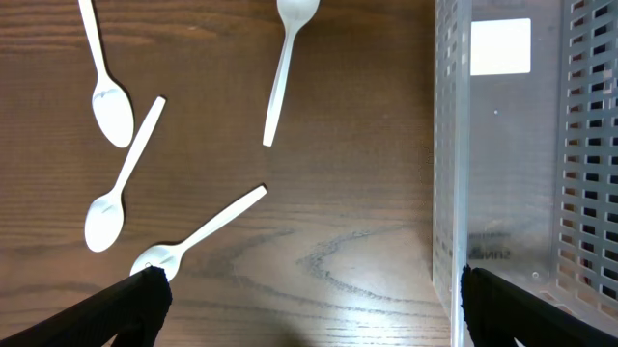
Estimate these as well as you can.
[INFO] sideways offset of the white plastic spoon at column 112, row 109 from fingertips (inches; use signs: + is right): -7.4
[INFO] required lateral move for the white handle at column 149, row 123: left
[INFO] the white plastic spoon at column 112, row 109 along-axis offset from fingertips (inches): 8.7
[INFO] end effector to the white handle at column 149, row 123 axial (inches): 8.5
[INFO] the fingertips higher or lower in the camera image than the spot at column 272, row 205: lower
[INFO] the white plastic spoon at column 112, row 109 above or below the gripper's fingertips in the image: above
